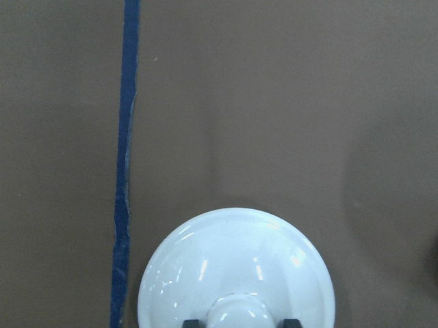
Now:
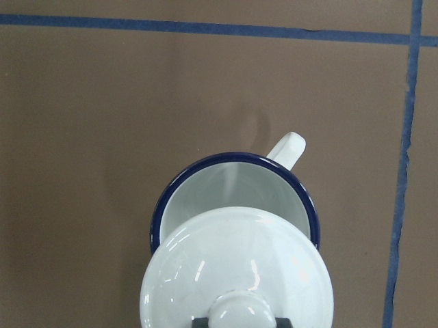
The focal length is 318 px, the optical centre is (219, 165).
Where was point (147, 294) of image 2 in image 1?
moved
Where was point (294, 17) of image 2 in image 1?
out of view
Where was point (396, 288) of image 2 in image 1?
out of view
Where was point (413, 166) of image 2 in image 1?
out of view
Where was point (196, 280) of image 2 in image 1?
moved
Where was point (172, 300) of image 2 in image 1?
moved
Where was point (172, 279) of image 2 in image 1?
moved
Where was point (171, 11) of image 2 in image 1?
out of view
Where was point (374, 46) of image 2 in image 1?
out of view
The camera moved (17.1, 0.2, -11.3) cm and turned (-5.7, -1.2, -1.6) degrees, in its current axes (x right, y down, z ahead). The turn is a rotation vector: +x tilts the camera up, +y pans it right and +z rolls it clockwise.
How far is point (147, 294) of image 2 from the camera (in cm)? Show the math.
Same point in image 1: it moved, so can't triangulate
Depth ~ 15.7 cm
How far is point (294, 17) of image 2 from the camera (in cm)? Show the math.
Same point in image 1: out of view, so can't triangulate
Depth ~ 29.1 cm
